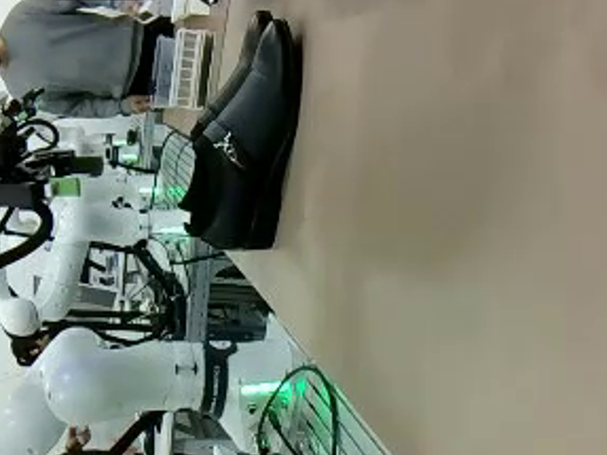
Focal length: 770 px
I need the actual distance from the surface at [267, 390] to the surface at [265, 386], not the on-screen one. I need it in cm. Number only. 0.7
Depth-wise, which is further back, the surface at [514, 51] or the buckle shoes at [246, 134]? buckle shoes at [246, 134]
Tell me which of the surface at [542, 274] and the surface at [309, 331] sits nearer to the lens. surface at [542, 274]
Between the surface at [265, 386] and the surface at [208, 53], how much farther out is the latter (cm)? Number only. 106.0
is the surface at [314, 53] closer than 200 centimetres to the camera yes
